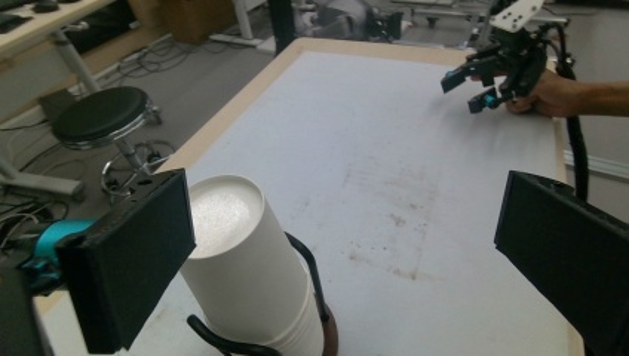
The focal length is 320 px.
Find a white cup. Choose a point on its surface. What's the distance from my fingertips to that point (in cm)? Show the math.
Where the fingertips would meet: pixel (343, 196), depth ≈ 11.2 cm
White cup: pixel (245, 275), depth ≈ 15.7 cm
Forward = object depth - fingertip depth = 15.7 - 11.2 = 4.5 cm
Right of the fingertips ≈ -4.4 cm
Down from the fingertips ≈ 4.1 cm
Straight-line distance = √(forward² + right² + down²) = √(4.5² + (-4.4)² + 4.1²) = 7.5 cm
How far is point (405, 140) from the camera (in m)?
0.502
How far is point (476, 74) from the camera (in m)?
0.502
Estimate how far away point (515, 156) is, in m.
0.455
